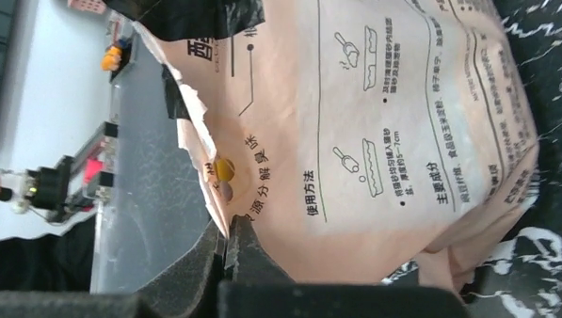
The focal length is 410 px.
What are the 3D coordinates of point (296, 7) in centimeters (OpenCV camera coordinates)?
(0.5, -5.6, 15.6)

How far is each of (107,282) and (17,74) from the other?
191.6 cm

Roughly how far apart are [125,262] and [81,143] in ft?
5.934

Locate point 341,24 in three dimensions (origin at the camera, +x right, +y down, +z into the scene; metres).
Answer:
(0.023, -0.051, 0.161)

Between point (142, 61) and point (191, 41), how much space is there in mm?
697

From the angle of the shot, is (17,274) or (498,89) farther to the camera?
(17,274)

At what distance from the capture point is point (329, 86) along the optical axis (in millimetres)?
158

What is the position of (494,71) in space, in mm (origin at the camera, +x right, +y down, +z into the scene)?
(91, -37, 183)

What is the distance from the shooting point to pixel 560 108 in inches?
8.78

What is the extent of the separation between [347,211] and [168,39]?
0.089 metres

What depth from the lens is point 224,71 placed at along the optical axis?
14.7cm

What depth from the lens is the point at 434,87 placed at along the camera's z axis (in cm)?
17.4

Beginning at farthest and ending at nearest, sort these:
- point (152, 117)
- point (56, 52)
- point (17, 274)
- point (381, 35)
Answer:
point (56, 52) > point (17, 274) > point (152, 117) > point (381, 35)

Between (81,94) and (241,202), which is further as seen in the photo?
(81,94)

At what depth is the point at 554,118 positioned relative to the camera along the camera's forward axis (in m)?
0.224

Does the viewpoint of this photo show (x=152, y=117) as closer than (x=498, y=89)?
No

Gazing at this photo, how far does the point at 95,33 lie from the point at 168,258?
2.335 metres

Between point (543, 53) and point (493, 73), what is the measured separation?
0.077 meters

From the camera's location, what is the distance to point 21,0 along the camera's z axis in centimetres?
223.8

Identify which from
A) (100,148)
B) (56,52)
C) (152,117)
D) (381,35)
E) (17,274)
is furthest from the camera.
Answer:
(56,52)

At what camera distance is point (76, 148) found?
221.4cm

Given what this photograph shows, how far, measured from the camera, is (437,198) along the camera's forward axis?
162 mm

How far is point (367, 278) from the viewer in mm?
157
